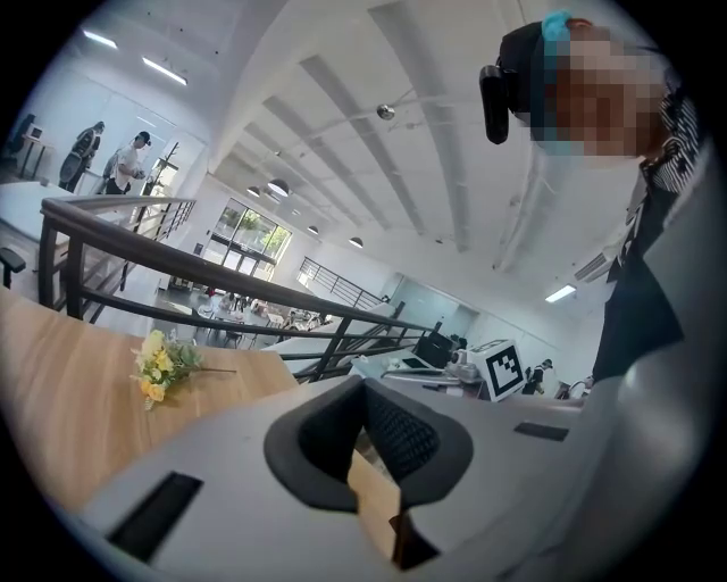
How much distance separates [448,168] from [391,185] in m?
1.531

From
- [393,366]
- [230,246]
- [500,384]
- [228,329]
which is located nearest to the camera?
[500,384]

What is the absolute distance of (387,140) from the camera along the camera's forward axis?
8.328 ft

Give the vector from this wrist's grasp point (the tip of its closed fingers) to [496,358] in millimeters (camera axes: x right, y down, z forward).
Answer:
(164, 38, 63)

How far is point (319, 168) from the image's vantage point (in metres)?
4.122

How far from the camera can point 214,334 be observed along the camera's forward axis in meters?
3.939

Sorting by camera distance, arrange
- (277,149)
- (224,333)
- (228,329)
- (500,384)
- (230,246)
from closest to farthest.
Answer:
(500,384) < (228,329) < (277,149) < (224,333) < (230,246)

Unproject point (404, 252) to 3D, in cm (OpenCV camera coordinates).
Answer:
(143.8, -108.1, 543.0)

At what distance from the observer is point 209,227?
4.640m

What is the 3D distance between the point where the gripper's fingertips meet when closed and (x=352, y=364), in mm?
960

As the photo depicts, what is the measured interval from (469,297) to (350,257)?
404.2 cm

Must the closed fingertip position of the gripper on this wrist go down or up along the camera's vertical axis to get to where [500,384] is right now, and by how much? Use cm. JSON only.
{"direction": "down", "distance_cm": 6.9}

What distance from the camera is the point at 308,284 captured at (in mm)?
6144

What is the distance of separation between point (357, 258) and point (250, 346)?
4.426m

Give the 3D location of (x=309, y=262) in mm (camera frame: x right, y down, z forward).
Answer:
(-1970, -923, 6391)

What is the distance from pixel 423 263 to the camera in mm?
5107

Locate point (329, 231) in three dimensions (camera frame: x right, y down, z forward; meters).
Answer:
(-1.303, -2.315, 6.990)

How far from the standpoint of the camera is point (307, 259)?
21.492ft

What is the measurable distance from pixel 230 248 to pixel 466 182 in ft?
23.779

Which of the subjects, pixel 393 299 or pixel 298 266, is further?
pixel 298 266

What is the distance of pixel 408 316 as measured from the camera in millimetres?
5171

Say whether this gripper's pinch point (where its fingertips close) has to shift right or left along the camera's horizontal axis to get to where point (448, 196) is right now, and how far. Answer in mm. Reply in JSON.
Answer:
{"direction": "right", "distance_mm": 1613}

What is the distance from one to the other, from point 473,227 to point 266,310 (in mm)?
6822

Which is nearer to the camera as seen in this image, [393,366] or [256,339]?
[393,366]

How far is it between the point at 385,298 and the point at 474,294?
2598 mm

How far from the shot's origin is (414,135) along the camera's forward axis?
2.142m

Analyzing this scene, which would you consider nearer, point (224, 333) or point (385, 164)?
point (385, 164)
